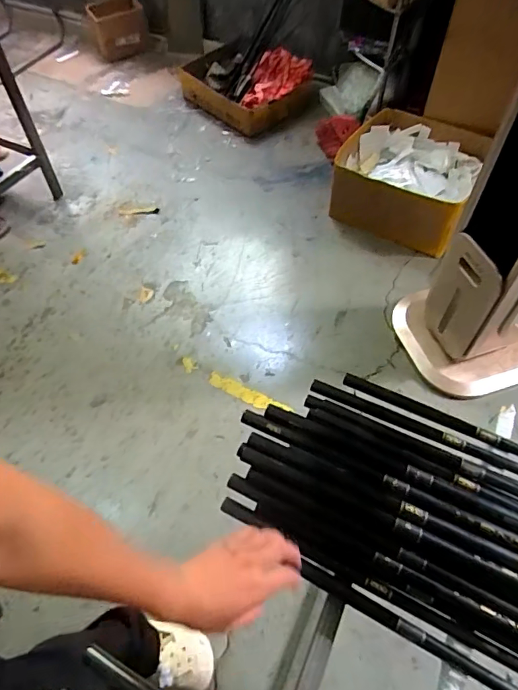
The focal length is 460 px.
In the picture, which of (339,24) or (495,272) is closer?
(495,272)

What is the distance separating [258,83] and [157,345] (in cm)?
117.8

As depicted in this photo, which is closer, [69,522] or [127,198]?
[69,522]

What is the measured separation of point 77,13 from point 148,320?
1890 mm

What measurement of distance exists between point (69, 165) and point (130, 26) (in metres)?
0.864

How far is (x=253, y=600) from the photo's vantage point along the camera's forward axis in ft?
1.495

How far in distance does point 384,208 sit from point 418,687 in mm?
1275

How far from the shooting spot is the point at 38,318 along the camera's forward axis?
1.425 metres

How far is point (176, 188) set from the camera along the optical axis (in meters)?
1.761

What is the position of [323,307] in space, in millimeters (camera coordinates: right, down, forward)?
(198, -117, 1412)

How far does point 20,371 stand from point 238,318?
641 millimetres

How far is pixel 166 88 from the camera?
6.634ft

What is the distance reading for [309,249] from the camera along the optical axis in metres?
1.550

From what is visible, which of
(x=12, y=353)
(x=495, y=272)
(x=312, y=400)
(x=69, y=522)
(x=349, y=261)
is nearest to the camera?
(x=69, y=522)

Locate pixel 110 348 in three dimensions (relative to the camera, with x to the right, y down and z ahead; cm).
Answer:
(-44.3, 1.1, 137.1)

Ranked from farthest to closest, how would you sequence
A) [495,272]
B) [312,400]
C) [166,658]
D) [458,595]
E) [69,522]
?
[495,272]
[166,658]
[312,400]
[458,595]
[69,522]

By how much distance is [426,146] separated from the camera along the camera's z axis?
1.582m

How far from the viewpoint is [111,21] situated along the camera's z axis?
2.125 m

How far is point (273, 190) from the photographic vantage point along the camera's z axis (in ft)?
5.600

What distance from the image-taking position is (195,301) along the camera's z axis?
4.747 ft

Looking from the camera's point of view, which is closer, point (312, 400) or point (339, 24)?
point (312, 400)

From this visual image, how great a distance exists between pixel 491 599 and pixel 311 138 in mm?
1664

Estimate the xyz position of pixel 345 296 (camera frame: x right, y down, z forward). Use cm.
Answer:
(27.0, -15.1, 142.3)
